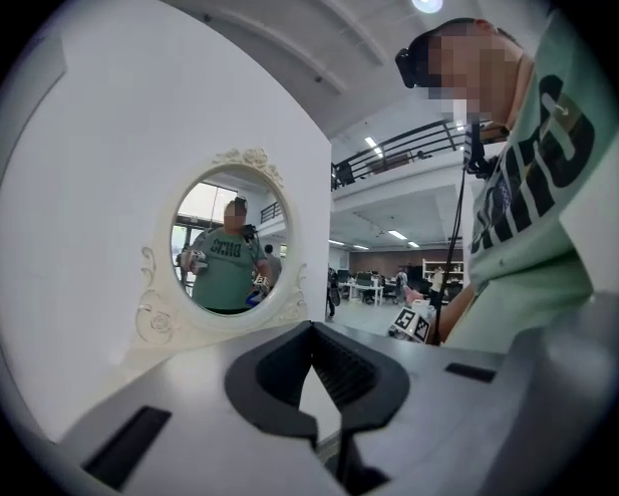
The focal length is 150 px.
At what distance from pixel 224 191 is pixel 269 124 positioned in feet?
1.41

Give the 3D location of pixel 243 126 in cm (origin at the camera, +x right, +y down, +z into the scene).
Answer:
(-29.2, -54.0, 53.4)

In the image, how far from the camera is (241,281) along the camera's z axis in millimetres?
559

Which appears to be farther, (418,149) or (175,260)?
(418,149)

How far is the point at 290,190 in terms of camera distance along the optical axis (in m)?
0.68

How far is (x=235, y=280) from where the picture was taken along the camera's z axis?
542 millimetres

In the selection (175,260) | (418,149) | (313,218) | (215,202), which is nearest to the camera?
(175,260)

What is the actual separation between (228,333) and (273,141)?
849mm

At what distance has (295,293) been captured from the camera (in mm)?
666

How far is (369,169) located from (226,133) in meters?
3.15

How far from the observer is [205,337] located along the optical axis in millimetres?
416

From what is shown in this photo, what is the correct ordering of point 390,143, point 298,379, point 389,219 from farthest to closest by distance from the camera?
point 389,219 → point 390,143 → point 298,379

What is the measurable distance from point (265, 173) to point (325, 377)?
0.66 m

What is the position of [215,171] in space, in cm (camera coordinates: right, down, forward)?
(-33.9, -27.7, 46.2)

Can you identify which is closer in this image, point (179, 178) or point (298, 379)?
point (298, 379)

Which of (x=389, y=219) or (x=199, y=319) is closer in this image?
(x=199, y=319)

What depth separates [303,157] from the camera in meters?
0.77

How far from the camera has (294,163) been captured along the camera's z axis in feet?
2.35

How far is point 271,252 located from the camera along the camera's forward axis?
65.9 cm

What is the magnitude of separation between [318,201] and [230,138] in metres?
0.54

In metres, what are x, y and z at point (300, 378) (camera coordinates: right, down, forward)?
(-0.006, 0.088, 0.084)

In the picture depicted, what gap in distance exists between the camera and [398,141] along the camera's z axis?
2.46 meters

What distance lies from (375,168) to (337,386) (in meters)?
3.49
